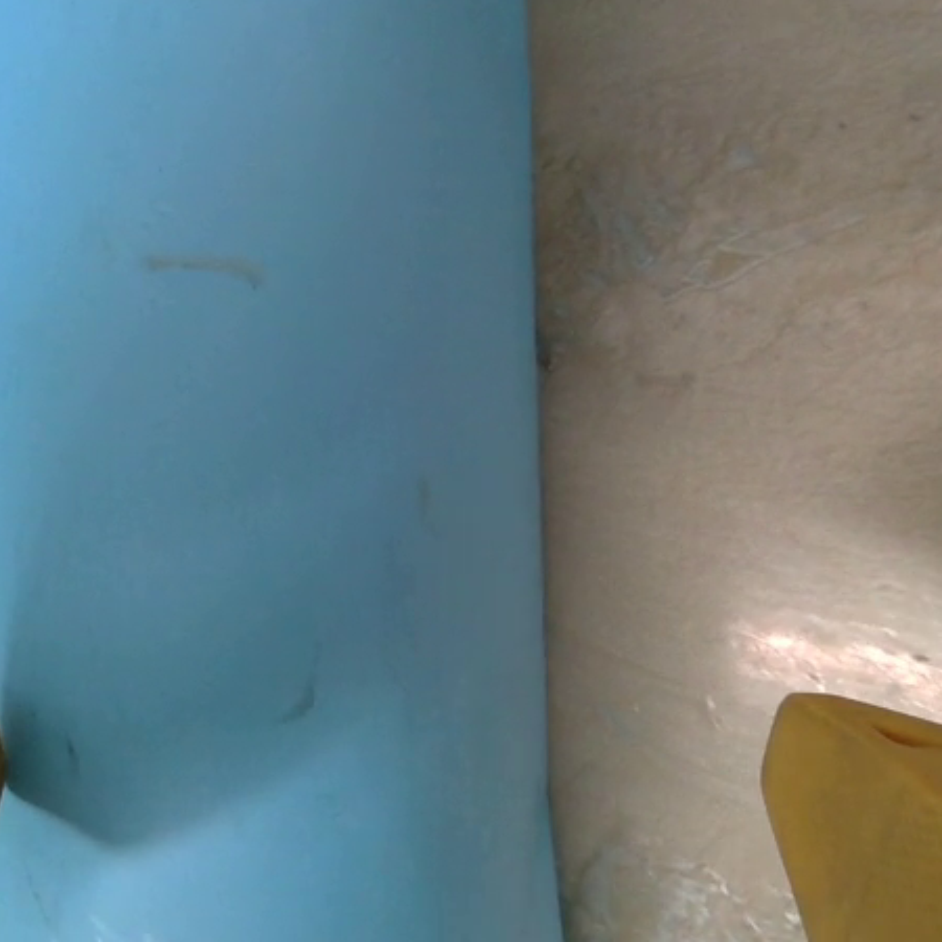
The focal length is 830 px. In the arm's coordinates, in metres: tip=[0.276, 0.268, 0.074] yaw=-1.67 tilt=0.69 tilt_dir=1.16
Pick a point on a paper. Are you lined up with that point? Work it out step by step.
Paper: at (130, 398)
Spot straight below the gripper: (382, 731)
Offset right in the image ≈ -0.021 m
Offset up in the image ≈ 0.039 m
Image right, in the arm's axes = (cos(yaw), sin(yaw)) = (cos(-1.67), sin(-1.67)) = (-0.099, -0.995)
Image up, in the arm's axes = (-sin(yaw), cos(yaw)) = (0.995, -0.099)
Move = offset right × image right + offset up × image up = -0.021 × (-0.099, -0.995) + 0.039 × (0.995, -0.099) = (0.041, 0.017) m
New position = tip + move = (0.276, 0.268) + (0.041, 0.017) = (0.317, 0.285) m
Length of the move = √(0.041² + 0.017²) = 0.044 m
Lined up (within 0.02 m)? 0.044 ≥ 0.02, so no
